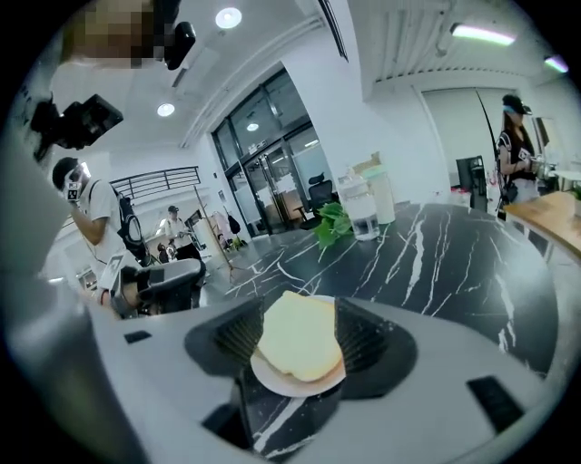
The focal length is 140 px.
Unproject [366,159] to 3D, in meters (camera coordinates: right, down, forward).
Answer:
(1.456, -1.434, 2.415)

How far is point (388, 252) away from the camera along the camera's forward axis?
27.3 cm

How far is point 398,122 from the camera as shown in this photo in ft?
5.999

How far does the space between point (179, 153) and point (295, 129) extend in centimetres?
447.5

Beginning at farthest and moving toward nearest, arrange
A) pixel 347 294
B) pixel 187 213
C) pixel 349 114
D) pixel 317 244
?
1. pixel 187 213
2. pixel 349 114
3. pixel 317 244
4. pixel 347 294

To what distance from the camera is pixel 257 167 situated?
12.723ft

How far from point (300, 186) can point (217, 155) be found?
10.814 ft

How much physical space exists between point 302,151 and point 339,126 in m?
1.138

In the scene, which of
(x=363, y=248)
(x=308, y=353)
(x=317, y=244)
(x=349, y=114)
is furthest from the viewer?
(x=349, y=114)

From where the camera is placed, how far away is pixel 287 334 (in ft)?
0.567

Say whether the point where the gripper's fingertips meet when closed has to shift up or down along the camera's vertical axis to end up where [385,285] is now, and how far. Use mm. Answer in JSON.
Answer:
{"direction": "down", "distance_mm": 39}

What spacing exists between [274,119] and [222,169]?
245.8cm

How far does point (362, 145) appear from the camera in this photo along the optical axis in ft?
7.658

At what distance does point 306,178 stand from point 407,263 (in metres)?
3.560

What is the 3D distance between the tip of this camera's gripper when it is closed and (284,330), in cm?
12.5

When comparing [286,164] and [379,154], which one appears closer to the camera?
[379,154]

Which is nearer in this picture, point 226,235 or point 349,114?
point 349,114

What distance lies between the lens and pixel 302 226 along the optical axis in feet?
7.359

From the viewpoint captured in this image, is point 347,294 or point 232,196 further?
point 232,196

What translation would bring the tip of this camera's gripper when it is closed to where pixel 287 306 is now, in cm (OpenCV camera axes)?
(-0.6, 8.4, 12.0)

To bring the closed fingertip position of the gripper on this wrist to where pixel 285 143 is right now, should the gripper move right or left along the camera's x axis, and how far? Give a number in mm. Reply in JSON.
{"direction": "left", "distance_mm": 228}

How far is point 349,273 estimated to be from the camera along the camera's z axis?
0.878 feet

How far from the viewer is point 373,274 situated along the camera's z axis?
0.764 feet

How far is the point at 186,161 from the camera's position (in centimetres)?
409.1

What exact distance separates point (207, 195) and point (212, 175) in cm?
85.0

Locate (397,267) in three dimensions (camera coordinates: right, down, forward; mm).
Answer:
(192, 70, 217)

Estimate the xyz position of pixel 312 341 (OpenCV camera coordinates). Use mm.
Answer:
(24, 148, 152)
